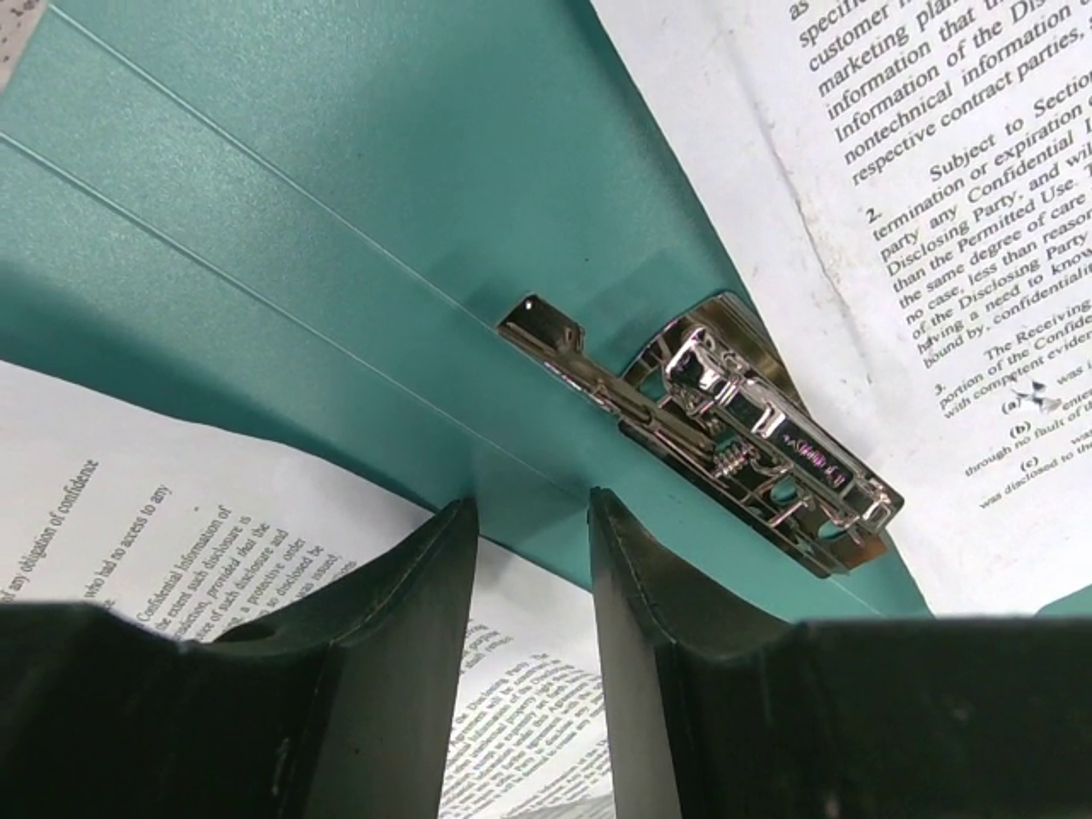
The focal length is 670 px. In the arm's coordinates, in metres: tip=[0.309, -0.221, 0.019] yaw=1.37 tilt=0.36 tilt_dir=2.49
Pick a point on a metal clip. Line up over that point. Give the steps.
Metal clip: at (707, 396)
Where the gripper would land: (520, 495)
Offset right in the image ≈ 0.034 m
Offset up in the image ≈ 0.031 m
Image right, in the arm's axes = (cos(yaw), sin(yaw)) = (cos(1.37), sin(1.37)) = (0.199, 0.980)
Image up, in the arm's axes = (-sin(yaw), cos(yaw)) = (-0.980, 0.199)
Move = offset right × image right + offset up × image up = 0.034 × (0.199, 0.980) + 0.031 × (-0.980, 0.199) = (-0.024, 0.039) m
Target = tip + move = (0.309, -0.221) + (-0.024, 0.039) = (0.285, -0.182) m
Length of the move = √((-0.024)² + 0.039²) = 0.046 m
Lined up to begin with (within 0.02 m)? 0.046 ≥ 0.02, so no
